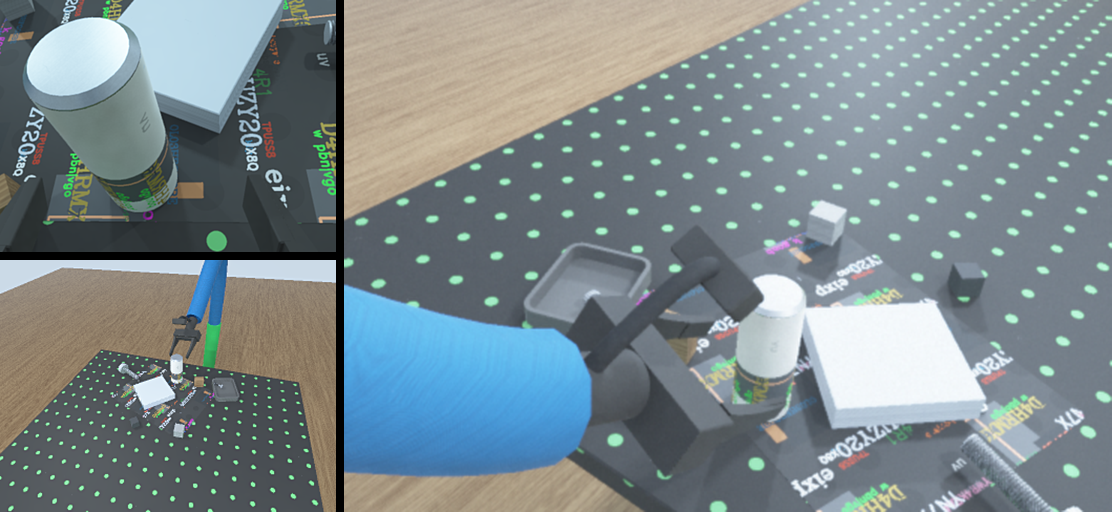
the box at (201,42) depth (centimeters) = 27.6
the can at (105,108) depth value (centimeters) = 12.9
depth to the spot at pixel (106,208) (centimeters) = 23.9
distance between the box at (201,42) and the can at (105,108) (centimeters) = 16.9
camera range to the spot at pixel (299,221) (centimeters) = 21.6
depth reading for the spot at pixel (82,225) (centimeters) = 23.5
